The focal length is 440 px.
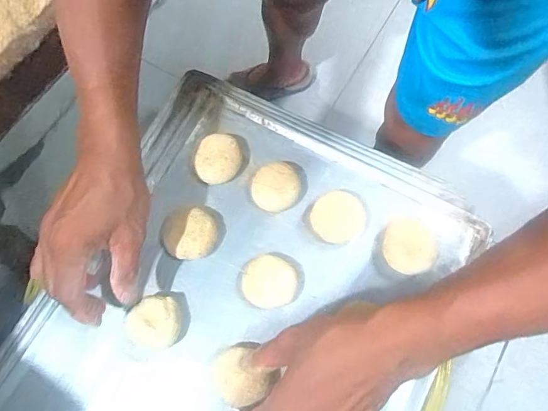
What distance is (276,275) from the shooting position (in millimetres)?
406

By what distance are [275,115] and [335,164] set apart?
87 mm

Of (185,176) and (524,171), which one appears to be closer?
(185,176)

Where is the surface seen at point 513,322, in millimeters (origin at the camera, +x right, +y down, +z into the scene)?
(139, 68, 256)

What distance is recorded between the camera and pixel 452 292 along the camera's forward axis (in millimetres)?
273

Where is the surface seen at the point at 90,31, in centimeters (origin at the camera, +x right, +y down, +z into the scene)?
(-13.0, -12.3, 31.1)

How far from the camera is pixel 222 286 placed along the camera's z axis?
0.424 meters

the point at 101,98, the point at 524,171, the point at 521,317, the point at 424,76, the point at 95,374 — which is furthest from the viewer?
the point at 524,171

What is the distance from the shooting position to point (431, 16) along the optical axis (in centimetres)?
50.1

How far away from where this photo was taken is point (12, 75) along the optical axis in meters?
0.386

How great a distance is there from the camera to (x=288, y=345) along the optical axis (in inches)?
12.86

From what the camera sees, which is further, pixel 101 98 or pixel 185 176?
pixel 185 176

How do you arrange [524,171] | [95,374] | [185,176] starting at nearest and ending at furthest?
[95,374] < [185,176] < [524,171]

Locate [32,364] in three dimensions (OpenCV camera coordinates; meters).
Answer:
(-0.216, 0.142, 0.396)

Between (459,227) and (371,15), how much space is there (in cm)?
92.2

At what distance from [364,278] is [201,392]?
182mm

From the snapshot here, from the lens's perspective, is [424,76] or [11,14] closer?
[11,14]

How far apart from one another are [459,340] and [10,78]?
41.1cm

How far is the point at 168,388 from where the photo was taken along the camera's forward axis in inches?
15.78

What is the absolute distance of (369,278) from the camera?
41.9 cm

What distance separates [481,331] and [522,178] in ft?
3.149

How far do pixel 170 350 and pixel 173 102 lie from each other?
26.2cm

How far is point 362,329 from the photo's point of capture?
29.7cm
